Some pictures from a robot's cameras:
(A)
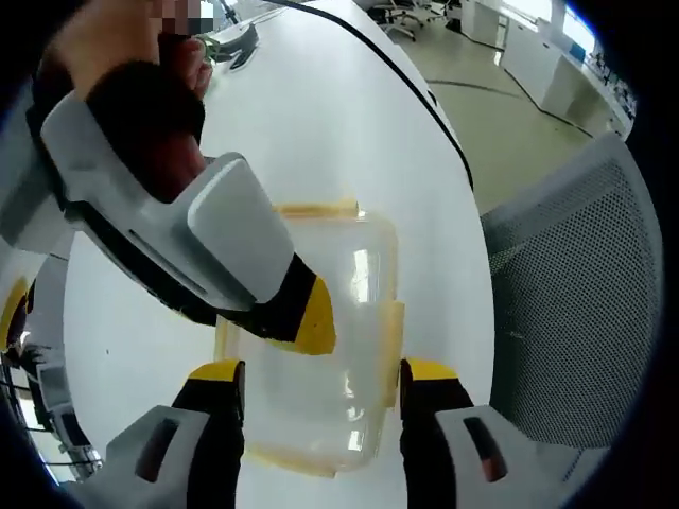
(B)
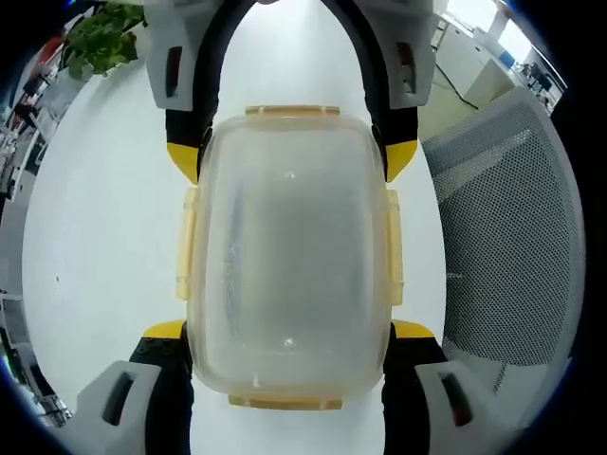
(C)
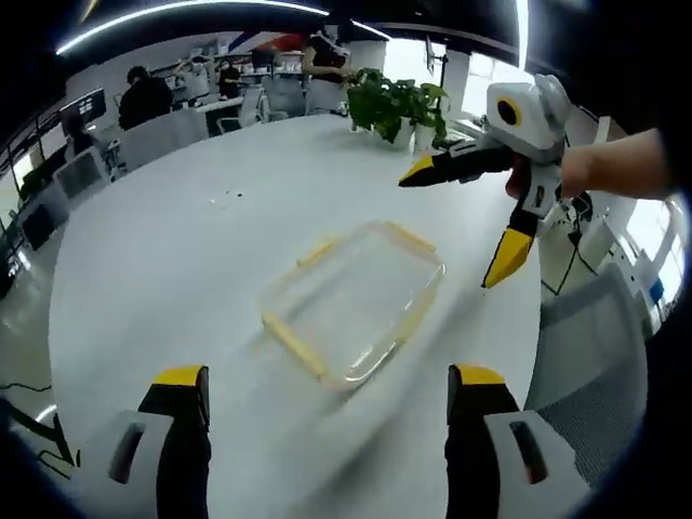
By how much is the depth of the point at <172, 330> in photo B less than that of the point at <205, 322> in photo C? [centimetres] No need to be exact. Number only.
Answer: 15
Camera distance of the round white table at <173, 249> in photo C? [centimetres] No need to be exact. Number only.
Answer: 30
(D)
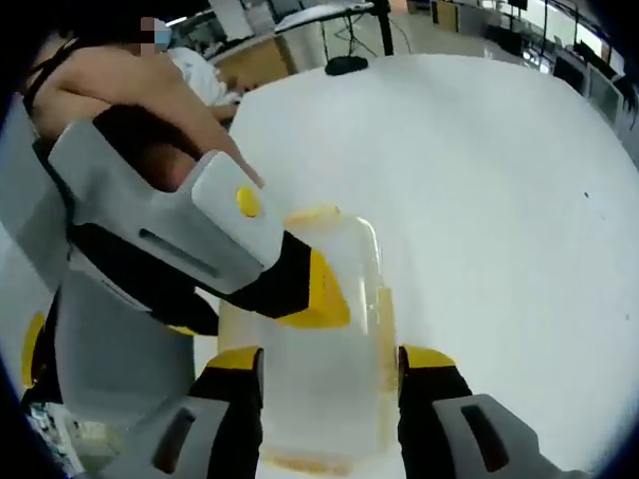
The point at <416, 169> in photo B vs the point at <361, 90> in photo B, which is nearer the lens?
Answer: point at <416, 169> in photo B
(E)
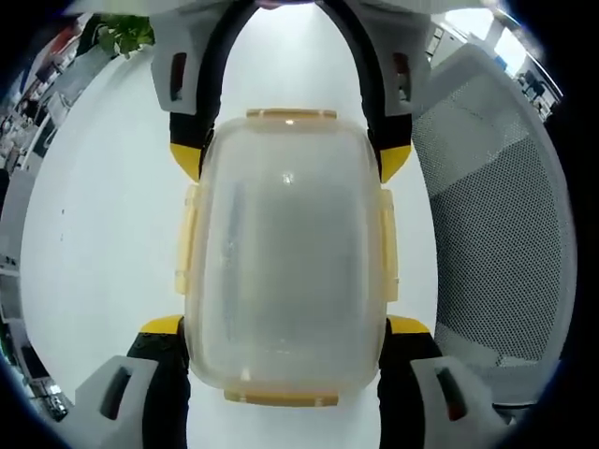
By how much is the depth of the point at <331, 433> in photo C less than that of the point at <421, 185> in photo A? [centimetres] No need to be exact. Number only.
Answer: 6
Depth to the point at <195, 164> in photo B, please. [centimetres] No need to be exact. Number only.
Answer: 11
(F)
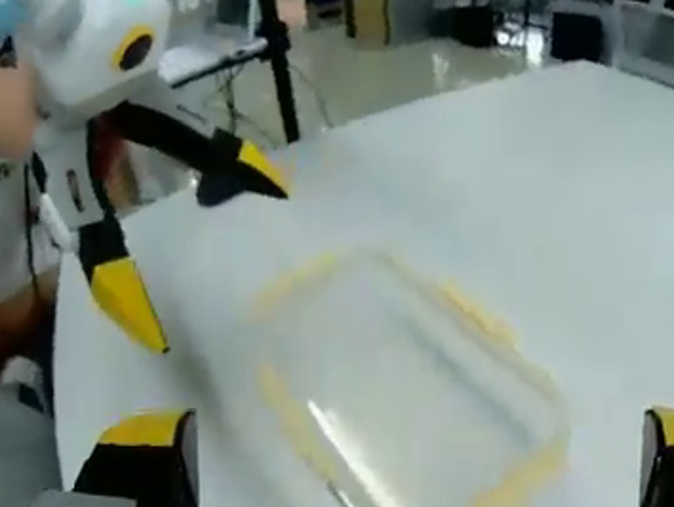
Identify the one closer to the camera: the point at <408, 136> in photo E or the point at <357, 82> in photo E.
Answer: point at <408, 136> in photo E
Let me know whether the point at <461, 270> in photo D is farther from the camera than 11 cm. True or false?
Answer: True.
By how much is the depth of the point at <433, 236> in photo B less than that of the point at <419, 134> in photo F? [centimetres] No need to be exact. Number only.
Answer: 40
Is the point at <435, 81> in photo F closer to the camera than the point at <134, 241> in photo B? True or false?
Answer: False.
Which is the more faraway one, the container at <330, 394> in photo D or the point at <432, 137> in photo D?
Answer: point at <432, 137> in photo D
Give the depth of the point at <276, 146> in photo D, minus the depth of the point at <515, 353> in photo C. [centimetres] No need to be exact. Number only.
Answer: 10
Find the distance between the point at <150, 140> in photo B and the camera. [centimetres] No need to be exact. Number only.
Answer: 20
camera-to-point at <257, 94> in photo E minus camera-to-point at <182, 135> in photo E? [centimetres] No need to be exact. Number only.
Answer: 12
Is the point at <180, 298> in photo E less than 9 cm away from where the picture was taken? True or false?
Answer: False.
